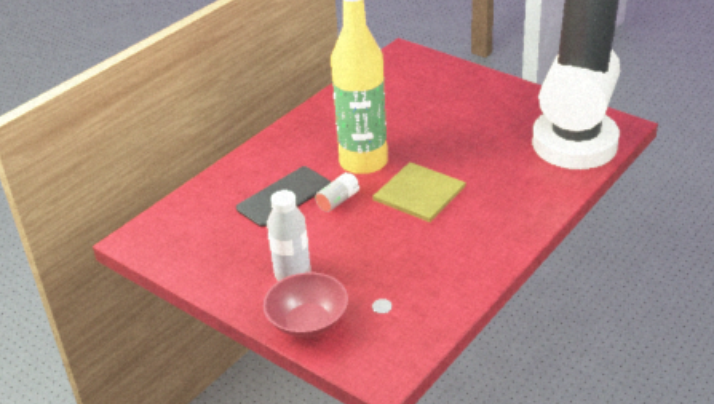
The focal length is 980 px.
| real distance the phone seen at (294, 182) to the bottle seen at (358, 88) (feet) | 0.6 |
| real distance the tile seen at (419, 192) to the surface at (253, 219) (feet) | 0.8 |
| real distance the surface at (582, 384) to the surface at (111, 326) (feet) | 3.1 |
